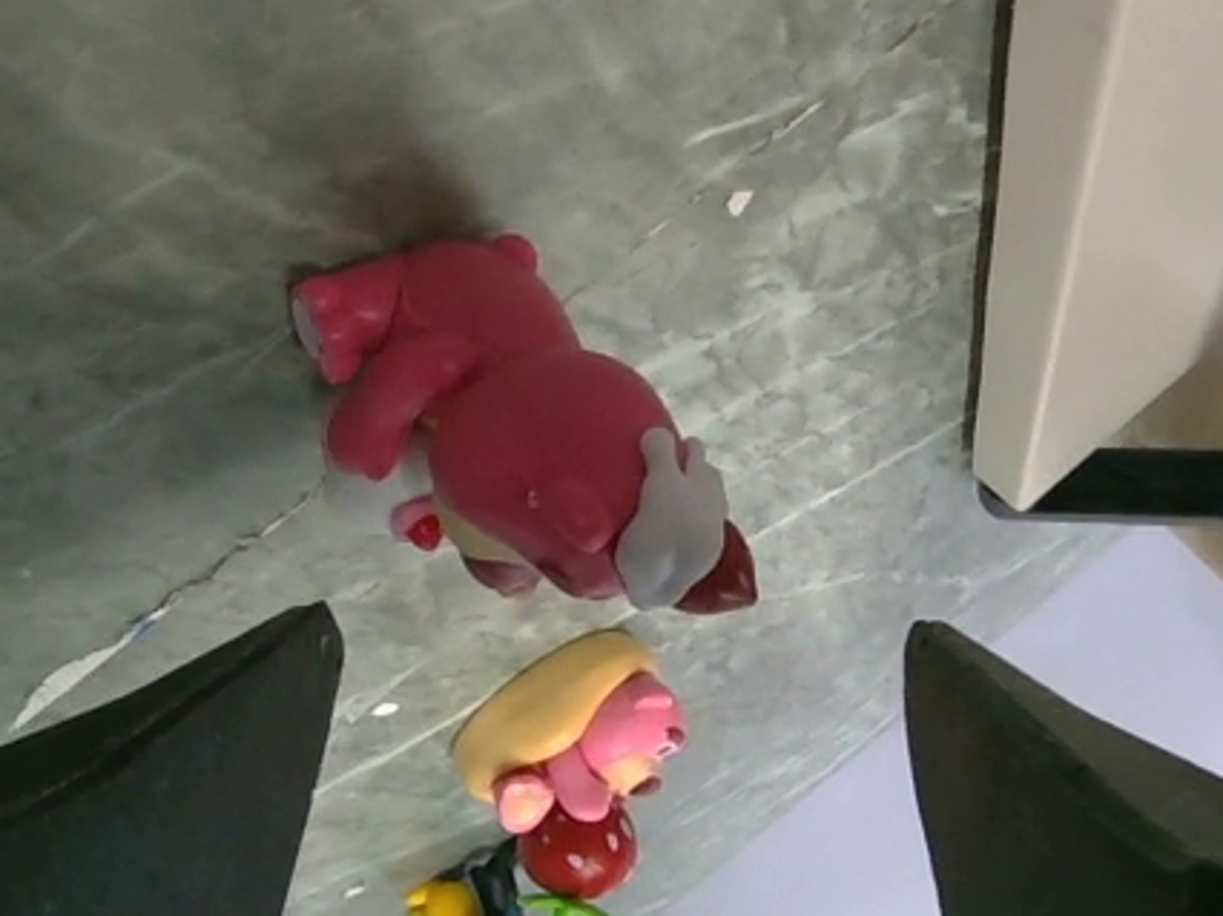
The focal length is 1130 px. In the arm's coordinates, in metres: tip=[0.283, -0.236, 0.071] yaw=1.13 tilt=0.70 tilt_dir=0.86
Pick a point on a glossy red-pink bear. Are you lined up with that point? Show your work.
Glossy red-pink bear: at (538, 455)
Spot straight below the gripper: (554, 558)
Error right in the picture ≈ 0.001 m
Error up in the picture ≈ 0.023 m
Picture right, in the arm's axes = (cos(yaw), sin(yaw)) = (cos(1.13), sin(1.13)) = (0.427, 0.904)
Picture up, in the arm's axes = (-sin(yaw), cos(yaw)) = (-0.904, 0.427)
Move = error right × picture right + error up × picture up = 0.001 × (0.427, 0.904) + 0.023 × (-0.904, 0.427) = (-0.020, 0.011) m
New position = tip + move = (0.283, -0.236) + (-0.020, 0.011) = (0.263, -0.225) m
Distance to move = √((-0.020)² + 0.011²) = 0.023 m
Lined up (within 0.02 m)? 0.023 ≥ 0.02, so no
